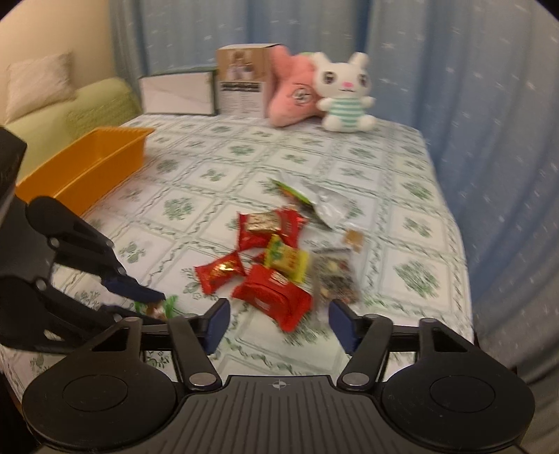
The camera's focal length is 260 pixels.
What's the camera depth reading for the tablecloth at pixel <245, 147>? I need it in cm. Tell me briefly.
It's 45.0 cm away.
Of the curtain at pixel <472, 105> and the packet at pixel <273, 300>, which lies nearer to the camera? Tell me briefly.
The packet, I think.
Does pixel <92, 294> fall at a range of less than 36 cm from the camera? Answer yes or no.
yes
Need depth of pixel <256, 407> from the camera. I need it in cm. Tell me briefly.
Pixel <256, 407> sits about 4.8 cm away.
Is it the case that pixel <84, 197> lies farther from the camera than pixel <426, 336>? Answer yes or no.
yes
